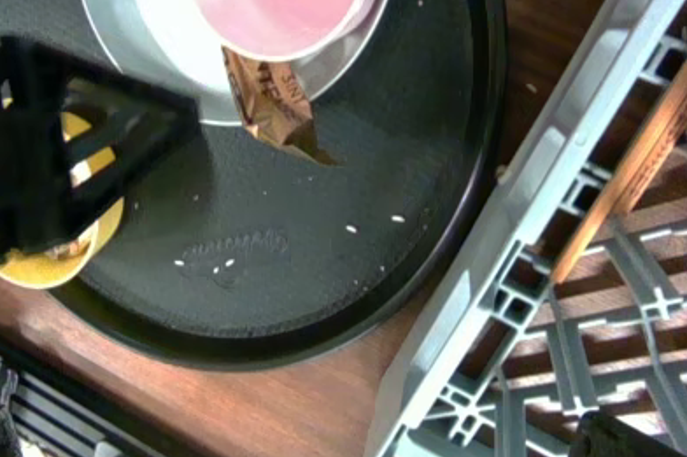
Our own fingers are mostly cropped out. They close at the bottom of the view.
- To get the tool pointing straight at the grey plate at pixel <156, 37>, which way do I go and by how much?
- left 80 mm, up 34 mm
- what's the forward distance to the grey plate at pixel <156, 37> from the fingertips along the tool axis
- about 287 mm
